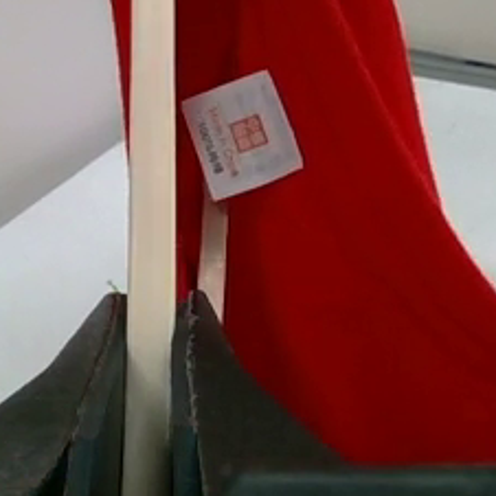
The z-distance from the camera to the small white tag at (242, 137) is 19 cm.
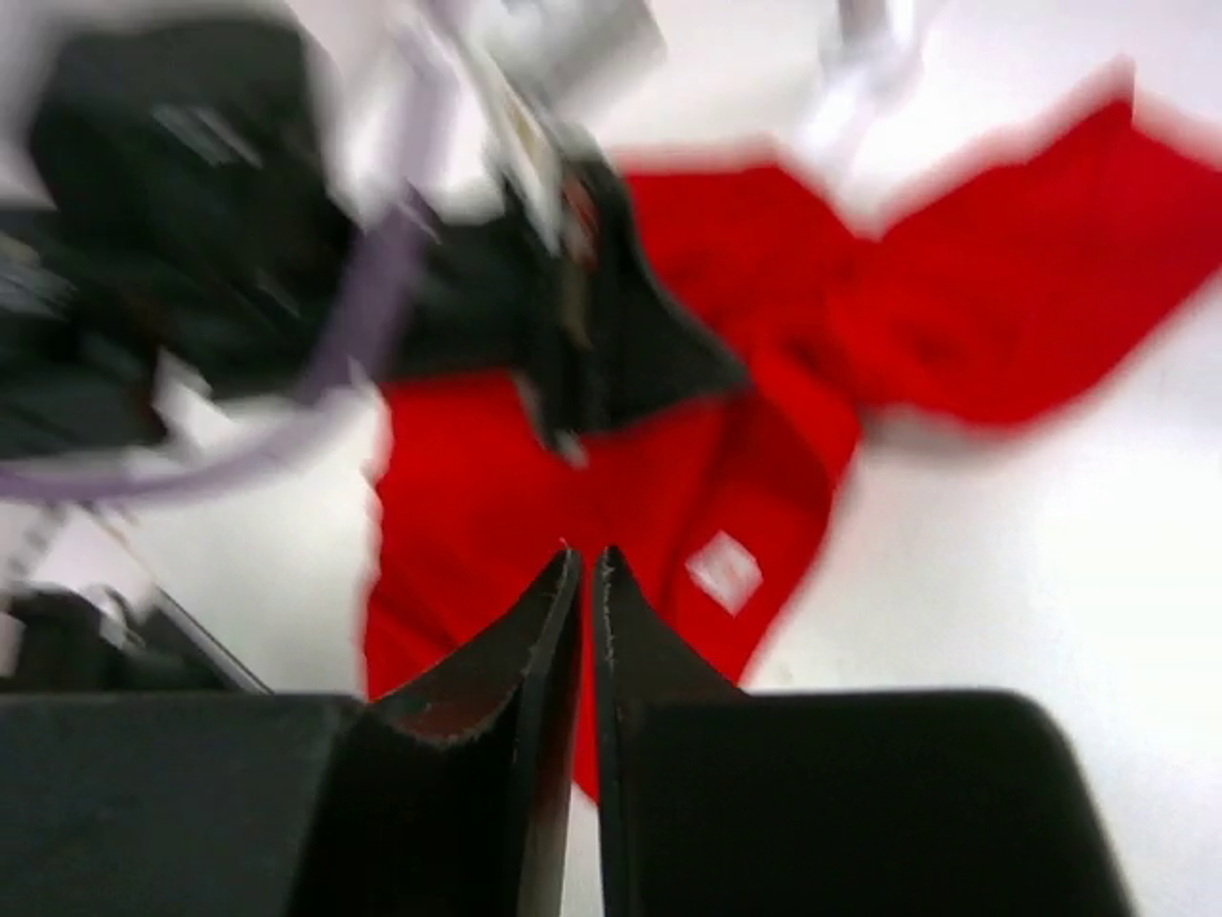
The z-distance from the camera to the small white tag at (722, 568) is 37 cm.
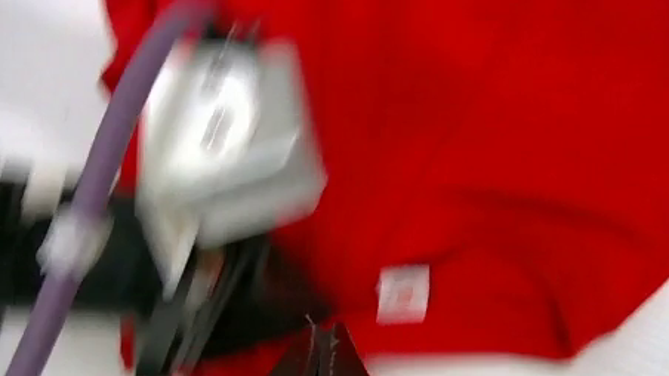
The z-distance from the camera to the red t-shirt at (552, 86) is 28 cm.
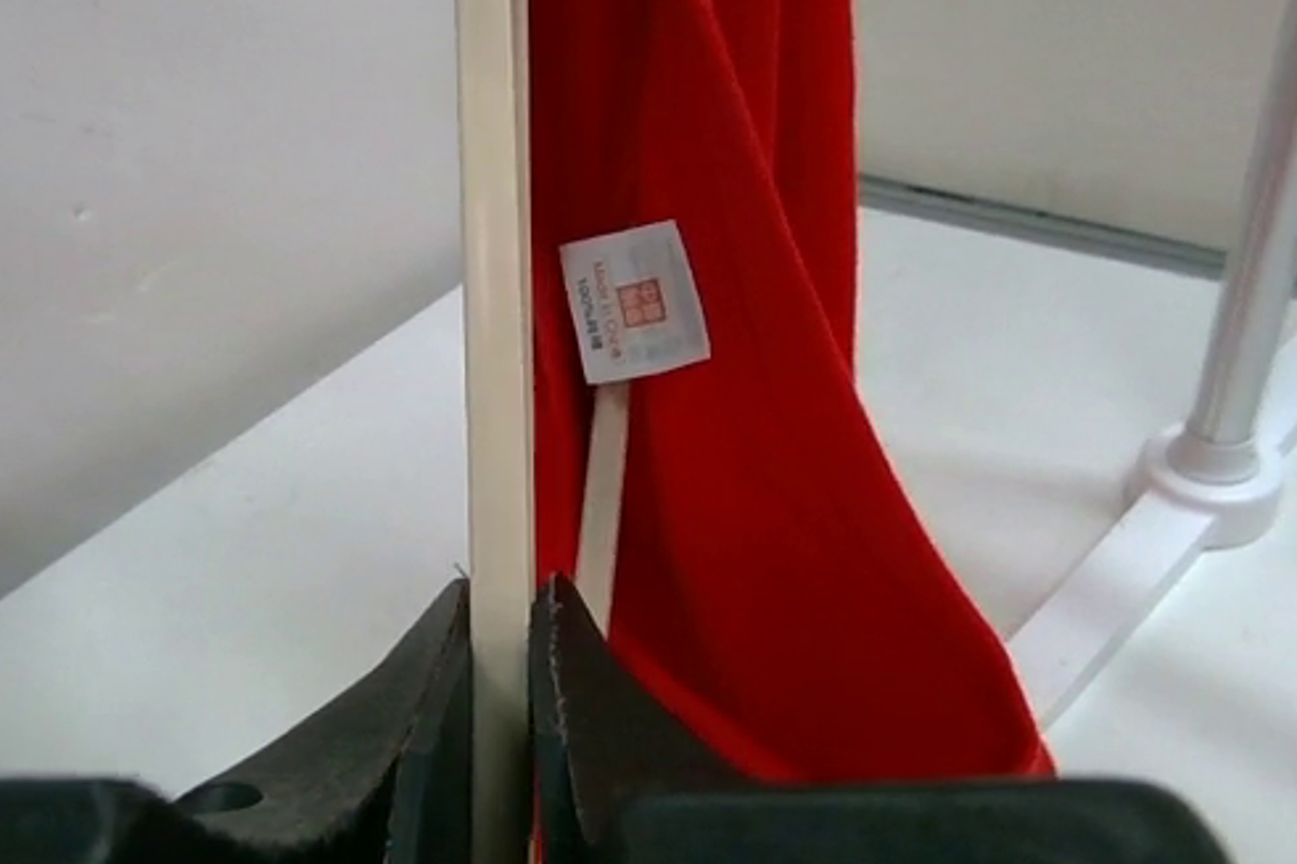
The z-distance from the camera to the small white tag at (637, 315) is 19 cm.
